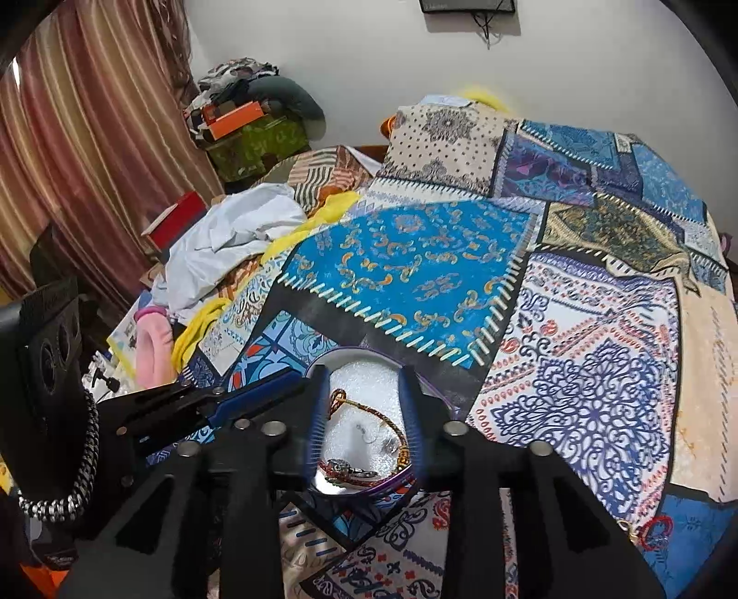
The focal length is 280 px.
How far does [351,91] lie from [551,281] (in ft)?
4.88

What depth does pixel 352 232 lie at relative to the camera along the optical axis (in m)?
0.29

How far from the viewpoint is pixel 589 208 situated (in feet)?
0.91

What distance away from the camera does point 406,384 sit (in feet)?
0.35

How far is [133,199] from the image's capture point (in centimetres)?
115.0

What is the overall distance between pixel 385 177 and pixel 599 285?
16.82 inches

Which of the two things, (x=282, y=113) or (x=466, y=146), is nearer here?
(x=466, y=146)

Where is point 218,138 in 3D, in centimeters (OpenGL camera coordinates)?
(-69.6, 82.4, -110.6)

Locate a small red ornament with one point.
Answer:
(654,530)

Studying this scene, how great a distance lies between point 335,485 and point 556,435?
4.95 inches

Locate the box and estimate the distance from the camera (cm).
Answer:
[360,369], 19.4 cm

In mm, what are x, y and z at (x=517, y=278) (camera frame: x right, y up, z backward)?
(139, 24, -224)

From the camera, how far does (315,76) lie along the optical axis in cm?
116.7

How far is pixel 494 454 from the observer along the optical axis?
6.5 centimetres

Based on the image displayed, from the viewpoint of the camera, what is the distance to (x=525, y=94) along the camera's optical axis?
2.728 feet

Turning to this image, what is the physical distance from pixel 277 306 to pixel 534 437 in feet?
0.79

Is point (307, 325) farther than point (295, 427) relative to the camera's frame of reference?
Yes

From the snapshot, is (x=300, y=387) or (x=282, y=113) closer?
(x=300, y=387)

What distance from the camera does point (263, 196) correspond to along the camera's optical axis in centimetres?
82.3
